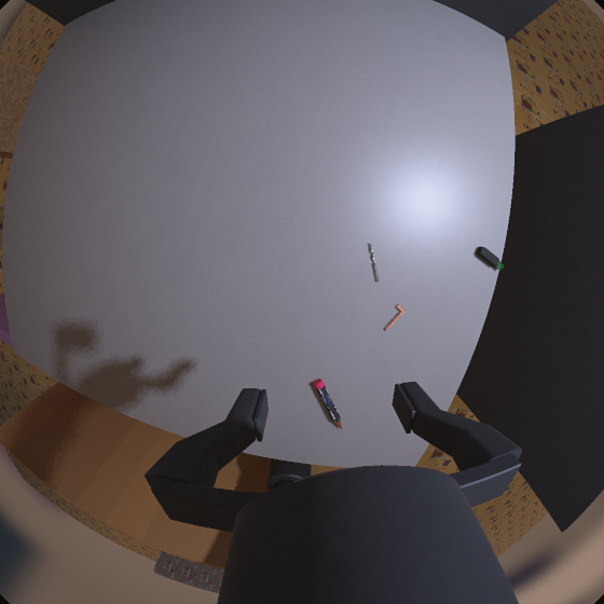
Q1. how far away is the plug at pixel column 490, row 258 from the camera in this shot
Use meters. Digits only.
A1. 0.322

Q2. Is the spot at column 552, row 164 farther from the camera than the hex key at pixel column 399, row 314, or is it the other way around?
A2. spot at column 552, row 164

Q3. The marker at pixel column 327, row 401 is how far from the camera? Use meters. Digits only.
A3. 0.381

